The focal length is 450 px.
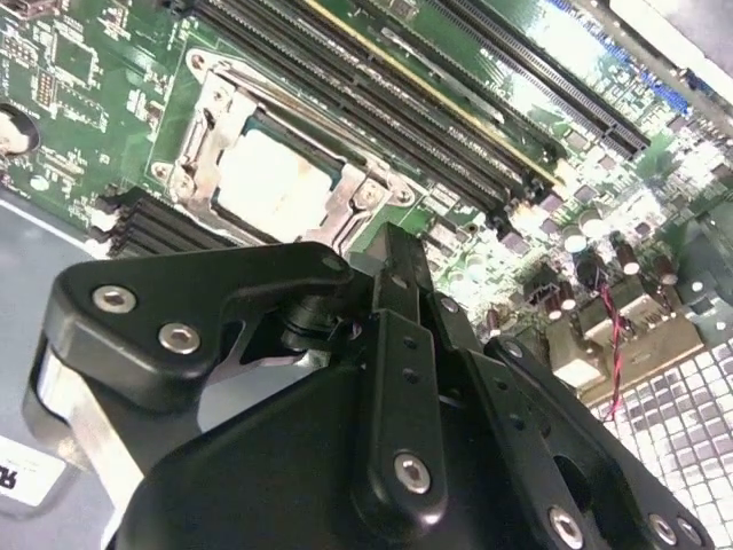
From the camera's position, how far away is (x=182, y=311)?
0.076m

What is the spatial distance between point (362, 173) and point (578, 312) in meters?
0.120

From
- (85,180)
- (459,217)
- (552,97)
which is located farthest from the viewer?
(85,180)

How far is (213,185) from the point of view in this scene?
0.196m

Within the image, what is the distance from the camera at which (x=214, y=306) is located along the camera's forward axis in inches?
3.16

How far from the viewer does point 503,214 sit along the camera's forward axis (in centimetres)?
17.8

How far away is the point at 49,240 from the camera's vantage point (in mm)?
227

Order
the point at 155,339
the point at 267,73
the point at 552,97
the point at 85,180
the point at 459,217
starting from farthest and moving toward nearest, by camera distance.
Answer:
the point at 85,180, the point at 459,217, the point at 267,73, the point at 552,97, the point at 155,339

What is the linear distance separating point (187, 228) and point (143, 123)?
5.2 cm

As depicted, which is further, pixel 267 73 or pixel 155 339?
pixel 267 73

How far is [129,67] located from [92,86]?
2.2 centimetres

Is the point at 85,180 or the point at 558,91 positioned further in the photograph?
the point at 85,180

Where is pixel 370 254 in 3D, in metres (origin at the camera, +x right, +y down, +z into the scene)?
(0.002, -0.006, 0.152)

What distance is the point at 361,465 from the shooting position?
0.207ft

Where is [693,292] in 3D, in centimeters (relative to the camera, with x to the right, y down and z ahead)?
(13.1, 0.8, 17.9)

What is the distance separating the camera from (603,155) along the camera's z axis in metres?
0.166

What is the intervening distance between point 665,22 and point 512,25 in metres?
0.074

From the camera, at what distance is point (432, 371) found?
8.7 cm

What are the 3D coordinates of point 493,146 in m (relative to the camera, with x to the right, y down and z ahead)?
(0.048, -0.047, 0.169)

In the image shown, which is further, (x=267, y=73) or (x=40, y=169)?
(x=40, y=169)

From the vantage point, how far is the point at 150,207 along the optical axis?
0.216 metres

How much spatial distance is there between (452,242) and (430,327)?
3.62 inches

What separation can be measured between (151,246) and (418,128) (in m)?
0.150
